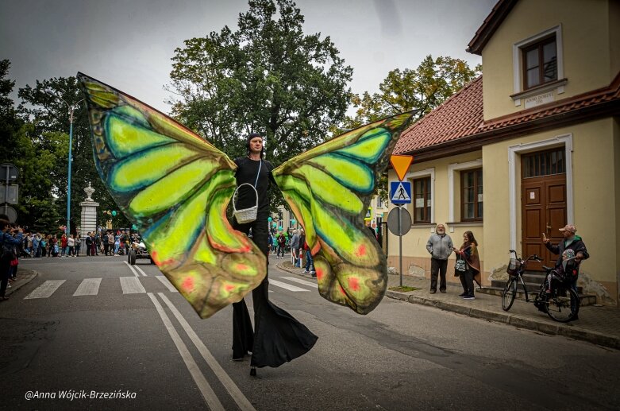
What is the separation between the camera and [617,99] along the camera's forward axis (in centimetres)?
957

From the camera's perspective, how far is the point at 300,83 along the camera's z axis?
101 ft

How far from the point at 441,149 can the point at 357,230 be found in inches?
474

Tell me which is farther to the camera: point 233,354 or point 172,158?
point 233,354

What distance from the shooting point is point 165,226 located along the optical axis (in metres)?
3.85

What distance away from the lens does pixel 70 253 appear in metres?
32.7

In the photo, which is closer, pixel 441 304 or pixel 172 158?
pixel 172 158

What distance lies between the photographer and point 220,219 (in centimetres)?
421

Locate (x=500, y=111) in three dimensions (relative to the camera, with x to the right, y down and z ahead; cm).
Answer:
(571, -281, 1298)

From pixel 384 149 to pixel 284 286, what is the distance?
10.0 m

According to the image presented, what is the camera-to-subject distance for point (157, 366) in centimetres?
483

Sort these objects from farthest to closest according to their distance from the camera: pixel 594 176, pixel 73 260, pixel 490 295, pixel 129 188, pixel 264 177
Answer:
pixel 73 260 → pixel 490 295 → pixel 594 176 → pixel 264 177 → pixel 129 188

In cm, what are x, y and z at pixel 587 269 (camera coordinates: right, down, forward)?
(657, 152, 1024)

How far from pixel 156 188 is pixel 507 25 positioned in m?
12.6

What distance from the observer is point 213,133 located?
30562mm

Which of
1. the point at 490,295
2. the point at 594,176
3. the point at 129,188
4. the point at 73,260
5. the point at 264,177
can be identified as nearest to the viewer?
the point at 129,188

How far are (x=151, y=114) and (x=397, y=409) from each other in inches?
132

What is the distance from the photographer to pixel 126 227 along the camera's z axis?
55875 millimetres

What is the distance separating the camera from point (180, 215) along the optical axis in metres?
3.96

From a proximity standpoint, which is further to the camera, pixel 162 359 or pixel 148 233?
pixel 162 359

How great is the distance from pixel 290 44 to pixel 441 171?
19900 mm

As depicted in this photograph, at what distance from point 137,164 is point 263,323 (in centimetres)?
195

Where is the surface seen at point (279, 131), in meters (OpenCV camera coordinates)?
(-2.16, -5.30, 31.08)
